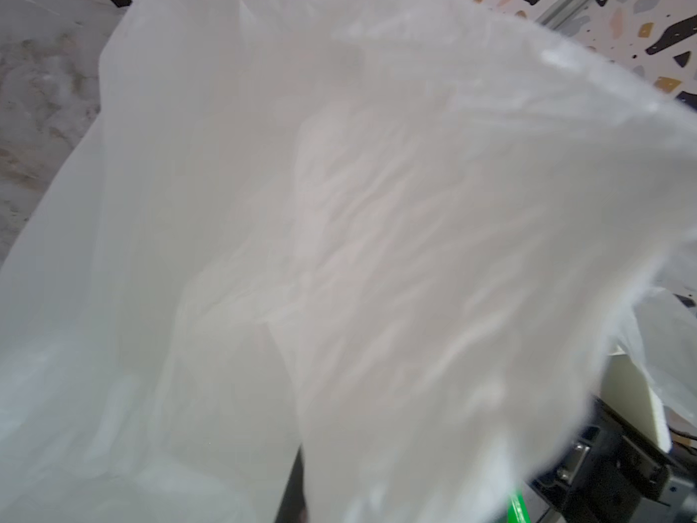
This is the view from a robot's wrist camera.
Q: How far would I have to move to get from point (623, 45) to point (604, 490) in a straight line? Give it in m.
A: 0.668 meters.
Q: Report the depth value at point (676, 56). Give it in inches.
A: 21.8 inches.
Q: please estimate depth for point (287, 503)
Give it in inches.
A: 2.2 inches.
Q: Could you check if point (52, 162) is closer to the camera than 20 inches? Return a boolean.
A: True
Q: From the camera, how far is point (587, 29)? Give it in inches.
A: 24.6 inches.
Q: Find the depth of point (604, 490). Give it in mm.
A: 213 millimeters.
